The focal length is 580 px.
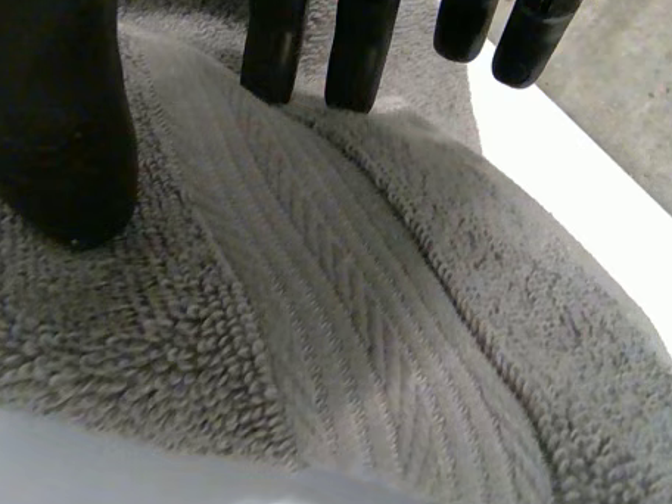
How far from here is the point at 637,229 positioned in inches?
16.54

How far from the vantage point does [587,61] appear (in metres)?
0.518

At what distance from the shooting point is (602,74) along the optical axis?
513mm

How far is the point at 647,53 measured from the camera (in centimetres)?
48.9

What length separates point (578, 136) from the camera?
1.625ft

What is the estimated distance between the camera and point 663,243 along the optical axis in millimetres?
428

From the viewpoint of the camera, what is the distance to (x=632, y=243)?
401mm

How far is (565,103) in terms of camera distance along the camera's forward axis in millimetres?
535
